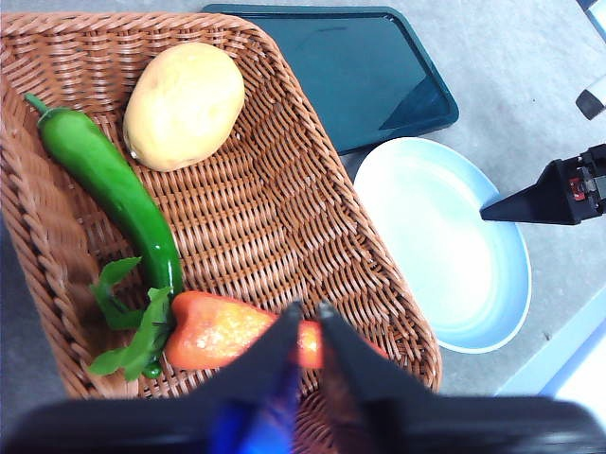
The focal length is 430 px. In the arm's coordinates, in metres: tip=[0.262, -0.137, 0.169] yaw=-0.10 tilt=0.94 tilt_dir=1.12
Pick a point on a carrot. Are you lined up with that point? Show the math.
Carrot: at (222, 331)
Where the gripper would land if lowered straight down: (201, 387)
Error right in the image ≈ -0.005 m (measured in the arm's xy plane; from this camera angle, the point appears right of the landing spot)
Error up in the image ≈ 0.019 m
Image right, in the arm's axes = (cos(yaw), sin(yaw)) = (cos(-0.10), sin(-0.10)) = (0.995, -0.100)
Image up, in the arm's axes = (-sin(yaw), cos(yaw)) = (0.100, 0.995)
Move = error right · image right + error up · image up = -0.005 · (0.995, -0.100) + 0.019 · (0.100, 0.995) = (-0.003, 0.019) m
Target = tip + move = (0.262, -0.137) + (-0.003, 0.019) = (0.259, -0.118) m
Distance to move = √((-0.003)² + 0.019²) = 0.019 m
Lined up (within 0.02 m)? 0.019 < 0.02, so yes
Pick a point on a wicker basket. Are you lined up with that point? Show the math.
Wicker basket: at (285, 218)
Where the gripper would land if lowered straight down: (201, 387)
Error right in the image ≈ 0.044 m
Error up in the image ≈ 0.120 m
Image right, in the arm's axes = (cos(yaw), sin(yaw)) = (cos(-0.10), sin(-0.10)) = (0.995, -0.100)
Image up, in the arm's axes = (-sin(yaw), cos(yaw)) = (0.100, 0.995)
Move = error right · image right + error up · image up = 0.044 · (0.995, -0.100) + 0.120 · (0.100, 0.995) = (0.056, 0.115) m
Target = tip + move = (0.262, -0.137) + (0.056, 0.115) = (0.318, -0.022) m
Distance to move = √(0.056² + 0.115²) = 0.128 m
Lined up (within 0.02 m)? 0.128 ≥ 0.02, so no
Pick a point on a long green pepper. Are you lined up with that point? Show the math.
Long green pepper: at (109, 174)
Where the gripper would land if lowered straight down: (201, 387)
Error right in the image ≈ -0.074 m
Error up in the image ≈ 0.105 m
Image right, in the arm's axes = (cos(yaw), sin(yaw)) = (cos(-0.10), sin(-0.10)) = (0.995, -0.100)
Image up, in the arm's axes = (-sin(yaw), cos(yaw)) = (0.100, 0.995)
Move = error right · image right + error up · image up = -0.074 · (0.995, -0.100) + 0.105 · (0.100, 0.995) = (-0.063, 0.112) m
Target = tip + move = (0.262, -0.137) + (-0.063, 0.112) = (0.199, -0.025) m
Distance to move = √((-0.063)² + 0.112²) = 0.129 m
Lined up (within 0.02 m)? 0.129 ≥ 0.02, so no
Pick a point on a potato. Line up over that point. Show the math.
Potato: at (185, 106)
Where the gripper would land if lowered straight down: (201, 387)
Error right in the image ≈ -0.043 m
Error up in the image ≈ 0.144 m
Image right, in the arm's axes = (cos(yaw), sin(yaw)) = (cos(-0.10), sin(-0.10)) = (0.995, -0.100)
Image up, in the arm's axes = (-sin(yaw), cos(yaw)) = (0.100, 0.995)
Move = error right · image right + error up · image up = -0.043 · (0.995, -0.100) + 0.144 · (0.100, 0.995) = (-0.028, 0.148) m
Target = tip + move = (0.262, -0.137) + (-0.028, 0.148) = (0.234, 0.011) m
Distance to move = √((-0.028)² + 0.148²) = 0.151 m
Lined up before moving (within 0.02 m)? 0.151 ≥ 0.02, so no
